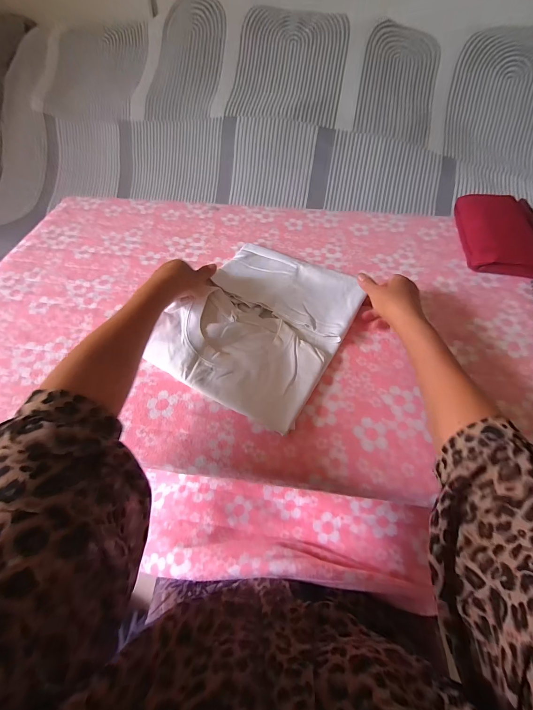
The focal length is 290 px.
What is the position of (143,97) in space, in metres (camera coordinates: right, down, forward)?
(-0.485, -1.017, 1.153)

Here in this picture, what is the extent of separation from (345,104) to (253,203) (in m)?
0.476

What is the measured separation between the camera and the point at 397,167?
1033 mm

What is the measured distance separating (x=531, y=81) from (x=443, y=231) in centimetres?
95.7

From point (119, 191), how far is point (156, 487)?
4.200ft

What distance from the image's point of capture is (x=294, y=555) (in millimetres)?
421

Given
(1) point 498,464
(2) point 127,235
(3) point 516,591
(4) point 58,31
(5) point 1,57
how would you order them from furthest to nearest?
(5) point 1,57, (4) point 58,31, (2) point 127,235, (1) point 498,464, (3) point 516,591

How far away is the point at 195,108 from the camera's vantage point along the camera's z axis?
1.099 meters

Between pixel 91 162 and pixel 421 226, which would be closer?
pixel 421 226

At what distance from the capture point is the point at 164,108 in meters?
1.128

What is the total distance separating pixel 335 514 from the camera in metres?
0.471

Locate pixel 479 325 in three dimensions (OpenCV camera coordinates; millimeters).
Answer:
(362, -51, 496)

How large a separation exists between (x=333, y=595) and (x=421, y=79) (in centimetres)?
156.0

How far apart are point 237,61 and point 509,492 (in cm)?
151.1

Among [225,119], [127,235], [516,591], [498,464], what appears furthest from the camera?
[225,119]

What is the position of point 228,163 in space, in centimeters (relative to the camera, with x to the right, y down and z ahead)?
(-14.1, -70.5, 107.5)

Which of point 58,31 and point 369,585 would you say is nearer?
point 369,585

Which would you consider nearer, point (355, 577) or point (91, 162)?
point (355, 577)

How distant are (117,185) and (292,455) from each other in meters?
1.428

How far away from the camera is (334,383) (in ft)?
1.420

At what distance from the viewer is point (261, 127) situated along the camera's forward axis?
41.45 inches

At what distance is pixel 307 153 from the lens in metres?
1.038

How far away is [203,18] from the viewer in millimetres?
1111
